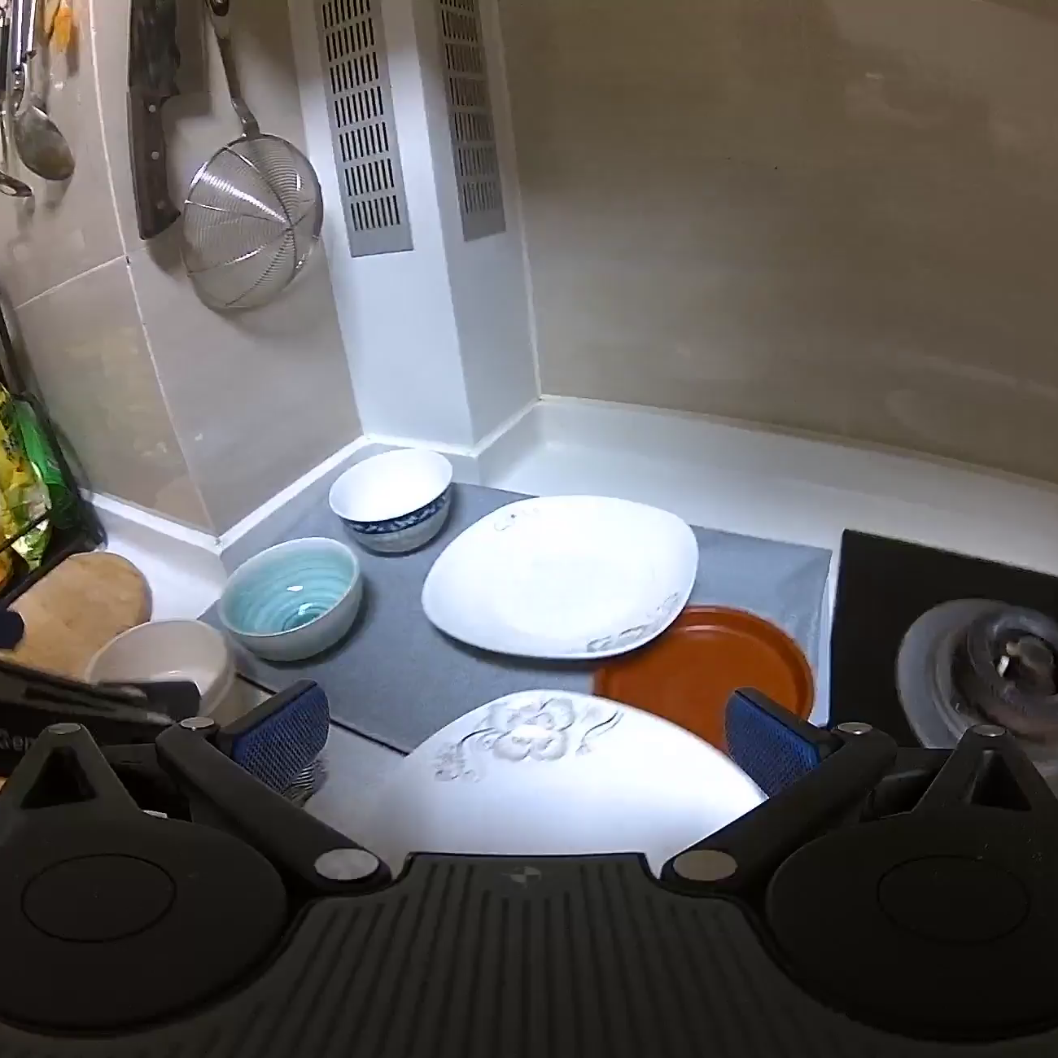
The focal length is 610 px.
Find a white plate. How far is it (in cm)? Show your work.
Position in the image: (553, 574)
Edges: (432, 568), (692, 585)
Size in the image = sqrt((692 - 432)^2 + (585 - 568)^2) = 261 px
True size ≈ 21.0 cm
Distance = focal length * true size / size in the image = 610 * 21.0 / 261 = 49.1 cm
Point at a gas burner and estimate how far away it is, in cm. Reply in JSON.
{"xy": [973, 662], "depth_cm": 33.3}
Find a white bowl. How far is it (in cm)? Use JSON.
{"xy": [417, 475], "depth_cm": 59.1}
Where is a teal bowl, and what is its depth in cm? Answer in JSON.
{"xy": [290, 601], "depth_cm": 50.8}
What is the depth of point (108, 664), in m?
0.391
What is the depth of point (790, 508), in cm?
57.9
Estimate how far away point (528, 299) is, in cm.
66.1
